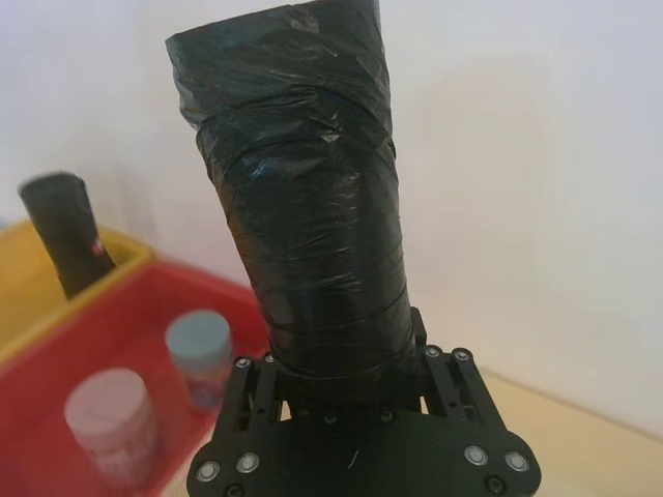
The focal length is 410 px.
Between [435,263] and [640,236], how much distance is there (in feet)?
0.40

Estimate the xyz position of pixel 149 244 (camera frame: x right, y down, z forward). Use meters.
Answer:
(-0.198, -0.004, 0.436)

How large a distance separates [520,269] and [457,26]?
153 mm

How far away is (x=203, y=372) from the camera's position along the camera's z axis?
316 mm

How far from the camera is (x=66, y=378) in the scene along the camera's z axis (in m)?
0.35

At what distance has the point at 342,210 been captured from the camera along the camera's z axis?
101 millimetres

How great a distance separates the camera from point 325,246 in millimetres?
104

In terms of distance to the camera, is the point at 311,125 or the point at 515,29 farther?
the point at 515,29

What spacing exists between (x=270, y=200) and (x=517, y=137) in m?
0.18

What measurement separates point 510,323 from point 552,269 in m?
0.05

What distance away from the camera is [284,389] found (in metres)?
0.14

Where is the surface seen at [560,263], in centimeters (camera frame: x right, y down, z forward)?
(14.2, 1.0, 25.2)

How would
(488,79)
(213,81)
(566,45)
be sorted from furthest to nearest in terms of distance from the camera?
(488,79)
(566,45)
(213,81)

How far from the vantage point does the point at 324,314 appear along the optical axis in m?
0.11

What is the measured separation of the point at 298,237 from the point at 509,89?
0.567ft

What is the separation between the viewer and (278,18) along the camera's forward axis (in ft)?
0.28

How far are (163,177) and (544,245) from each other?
0.32 meters

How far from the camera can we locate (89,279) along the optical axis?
1.286 feet

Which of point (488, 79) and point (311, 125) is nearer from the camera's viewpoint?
point (311, 125)

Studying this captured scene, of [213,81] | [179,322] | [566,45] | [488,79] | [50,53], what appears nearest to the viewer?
[213,81]

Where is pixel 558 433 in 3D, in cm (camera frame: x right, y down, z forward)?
(16.7, 13.7, 29.8)

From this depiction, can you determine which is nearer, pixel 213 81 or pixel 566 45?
pixel 213 81

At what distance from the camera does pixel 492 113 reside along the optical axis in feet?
0.74
